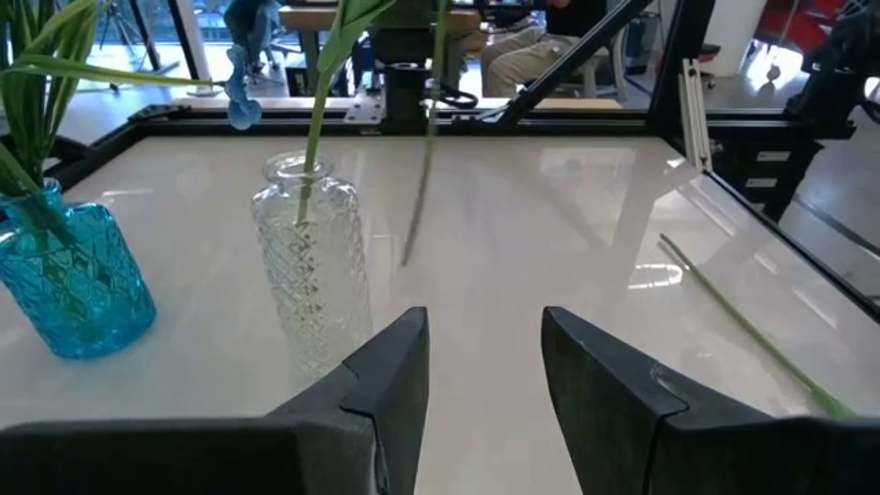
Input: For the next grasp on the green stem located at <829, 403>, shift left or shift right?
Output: Right.
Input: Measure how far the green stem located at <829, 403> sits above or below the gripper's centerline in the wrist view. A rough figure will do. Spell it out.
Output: Down by one hundred twenty-four millimetres.
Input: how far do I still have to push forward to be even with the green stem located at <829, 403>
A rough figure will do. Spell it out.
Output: One hundred twenty-seven millimetres.
